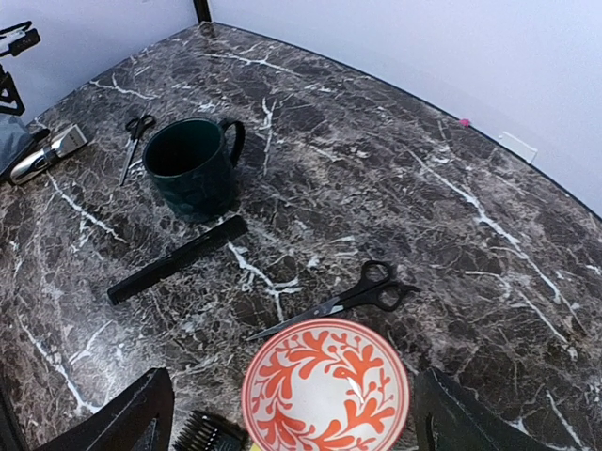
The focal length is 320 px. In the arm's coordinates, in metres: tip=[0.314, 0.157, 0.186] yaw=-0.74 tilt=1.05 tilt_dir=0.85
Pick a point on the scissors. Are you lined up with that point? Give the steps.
Scissors: at (374, 288)
Spot straight below the gripper: (303, 409)
Error right in the image ≈ 0.069 m
Error up in the image ≈ 0.107 m
Image right, in the arm's axes = (cos(yaw), sin(yaw)) = (cos(-0.74), sin(-0.74)) = (0.738, -0.674)
Image up, in the arm's axes = (-sin(yaw), cos(yaw)) = (0.674, 0.738)
Move = error right · image right + error up · image up = 0.069 · (0.738, -0.674) + 0.107 · (0.674, 0.738) = (0.123, 0.032) m
New position = tip + move = (0.314, 0.157) + (0.123, 0.032) = (0.437, 0.189) m
Length of the move = √(0.123² + 0.032²) = 0.127 m
Lined up (within 0.02 m)? 0.127 ≥ 0.02, so no
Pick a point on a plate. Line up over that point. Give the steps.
Plate: at (326, 387)
Spot straight below the gripper: (303, 409)
Error right in the image ≈ 0.019 m
Error up in the image ≈ 0.018 m
Image right, in the arm's axes = (cos(yaw), sin(yaw)) = (cos(-0.74), sin(-0.74)) = (0.738, -0.674)
Image up, in the arm's axes = (-sin(yaw), cos(yaw)) = (0.674, 0.738)
Move = error right · image right + error up · image up = 0.019 · (0.738, -0.674) + 0.018 · (0.674, 0.738) = (0.026, 0.000) m
New position = tip + move = (0.314, 0.157) + (0.026, 0.000) = (0.340, 0.157) m
Length of the move = √(0.026² + 0.000²) = 0.026 m
Lined up to begin with (within 0.02 m)? 0.026 ≥ 0.02, so no
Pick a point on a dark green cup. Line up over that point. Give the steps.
Dark green cup: at (186, 159)
Spot straight below the gripper: (303, 409)
Error right in the image ≈ -0.131 m
Error up in the image ≈ 0.261 m
Image right, in the arm's axes = (cos(yaw), sin(yaw)) = (cos(-0.74), sin(-0.74)) = (0.738, -0.674)
Image up, in the arm's axes = (-sin(yaw), cos(yaw)) = (0.674, 0.738)
Move = error right · image right + error up · image up = -0.131 · (0.738, -0.674) + 0.261 · (0.674, 0.738) = (0.079, 0.281) m
New position = tip + move = (0.314, 0.157) + (0.079, 0.281) = (0.393, 0.438) m
Length of the move = √(0.079² + 0.281²) = 0.292 m
Lined up to begin with (within 0.02 m)? 0.292 ≥ 0.02, so no
